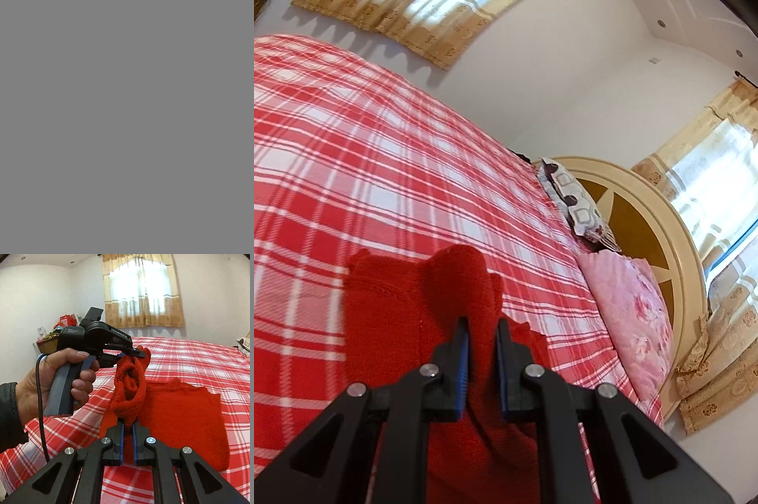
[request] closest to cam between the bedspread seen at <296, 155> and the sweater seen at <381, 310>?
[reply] the sweater
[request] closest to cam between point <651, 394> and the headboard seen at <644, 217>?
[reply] point <651, 394>
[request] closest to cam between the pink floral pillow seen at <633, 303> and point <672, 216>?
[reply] the pink floral pillow seen at <633, 303>
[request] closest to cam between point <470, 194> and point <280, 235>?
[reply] point <280, 235>
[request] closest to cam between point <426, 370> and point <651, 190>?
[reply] point <426, 370>
